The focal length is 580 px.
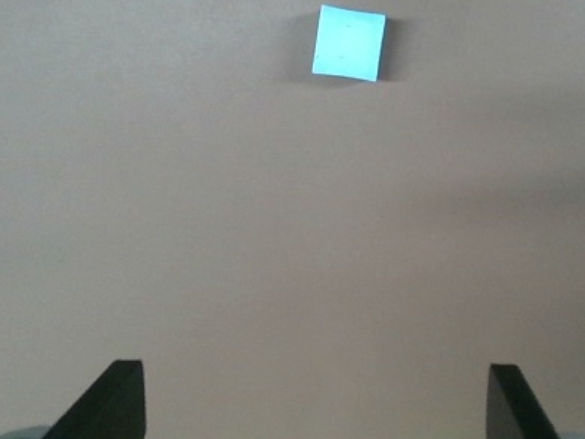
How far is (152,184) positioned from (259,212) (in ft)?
0.384

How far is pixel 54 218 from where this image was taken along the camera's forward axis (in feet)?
2.165

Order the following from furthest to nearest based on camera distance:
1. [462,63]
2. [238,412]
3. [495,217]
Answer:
[238,412], [495,217], [462,63]

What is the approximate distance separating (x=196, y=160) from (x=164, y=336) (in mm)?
206

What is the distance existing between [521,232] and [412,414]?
9.56 inches

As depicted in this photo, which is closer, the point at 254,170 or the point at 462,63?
the point at 462,63

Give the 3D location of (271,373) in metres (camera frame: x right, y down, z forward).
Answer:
(-0.022, 0.173, 0.677)

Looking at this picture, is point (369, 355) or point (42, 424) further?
point (42, 424)

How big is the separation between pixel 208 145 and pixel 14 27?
22.8 cm

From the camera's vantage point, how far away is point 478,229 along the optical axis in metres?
0.600

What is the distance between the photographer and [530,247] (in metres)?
0.597

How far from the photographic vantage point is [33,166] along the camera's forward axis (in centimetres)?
64.6

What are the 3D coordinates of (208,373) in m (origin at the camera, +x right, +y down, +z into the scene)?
(-0.093, 0.174, 0.687)

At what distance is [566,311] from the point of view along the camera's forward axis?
2.004ft

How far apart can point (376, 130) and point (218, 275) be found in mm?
234

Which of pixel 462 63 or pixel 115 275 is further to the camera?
pixel 115 275

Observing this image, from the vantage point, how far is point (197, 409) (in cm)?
70.2

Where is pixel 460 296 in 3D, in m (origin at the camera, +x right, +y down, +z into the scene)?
(0.183, 0.084, 0.623)

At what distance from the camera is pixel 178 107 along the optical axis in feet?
1.994

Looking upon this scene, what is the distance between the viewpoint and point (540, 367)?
0.633 m

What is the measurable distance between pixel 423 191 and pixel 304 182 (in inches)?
4.89

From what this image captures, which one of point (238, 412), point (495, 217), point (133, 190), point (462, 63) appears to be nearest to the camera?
point (462, 63)

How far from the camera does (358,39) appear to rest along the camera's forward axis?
0.515 meters
